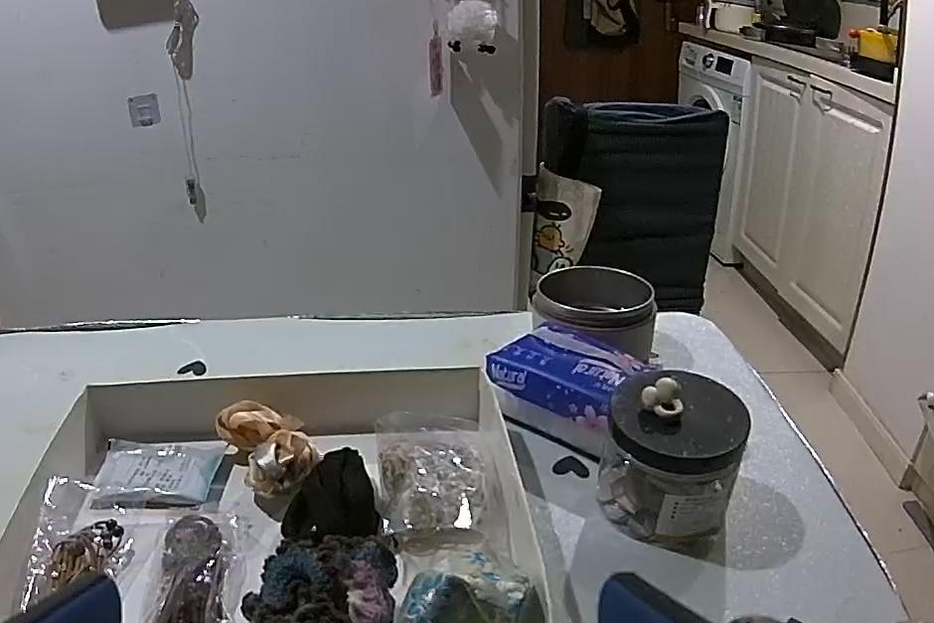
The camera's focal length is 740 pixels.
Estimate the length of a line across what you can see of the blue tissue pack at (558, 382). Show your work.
Physical span ≈ 8.5 cm
Opposite edges: (537, 430), (581, 334)
Span in the image = √((581 − 537)² + (430 − 334)²) = 106 px
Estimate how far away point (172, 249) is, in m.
1.367
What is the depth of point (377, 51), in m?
1.158
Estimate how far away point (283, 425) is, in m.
0.547
